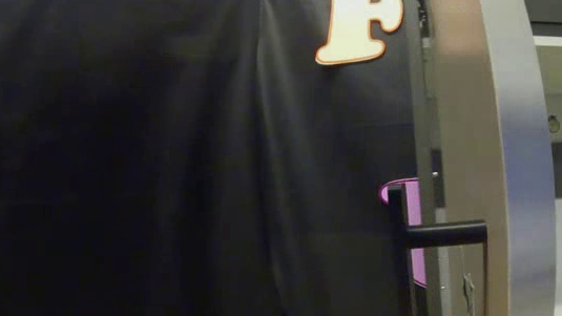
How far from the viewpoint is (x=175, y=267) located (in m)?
0.289

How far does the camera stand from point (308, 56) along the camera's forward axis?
0.408 metres

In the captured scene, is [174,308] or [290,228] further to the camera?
[290,228]

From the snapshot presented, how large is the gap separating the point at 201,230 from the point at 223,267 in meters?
0.052

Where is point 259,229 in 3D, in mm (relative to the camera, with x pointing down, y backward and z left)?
(93, -393, 28)

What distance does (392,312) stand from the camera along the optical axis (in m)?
0.343

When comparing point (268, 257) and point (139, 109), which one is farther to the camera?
point (268, 257)

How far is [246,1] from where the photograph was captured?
42.1 cm

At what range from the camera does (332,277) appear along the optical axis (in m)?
0.372

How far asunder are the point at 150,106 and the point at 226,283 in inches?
8.29

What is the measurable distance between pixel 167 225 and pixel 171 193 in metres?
0.032

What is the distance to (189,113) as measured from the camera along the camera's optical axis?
327 mm

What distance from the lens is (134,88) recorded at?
0.269 m

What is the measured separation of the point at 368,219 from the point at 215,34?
0.299 meters

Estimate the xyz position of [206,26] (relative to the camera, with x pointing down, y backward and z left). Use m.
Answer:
(-0.162, -0.347, 0.096)

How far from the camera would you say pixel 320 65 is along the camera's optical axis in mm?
399

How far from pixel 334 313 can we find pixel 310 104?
11.34 inches

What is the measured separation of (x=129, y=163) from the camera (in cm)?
26.6

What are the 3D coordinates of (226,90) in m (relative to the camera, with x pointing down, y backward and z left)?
(-0.085, -0.376, 0.066)

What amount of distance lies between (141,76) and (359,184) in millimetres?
263
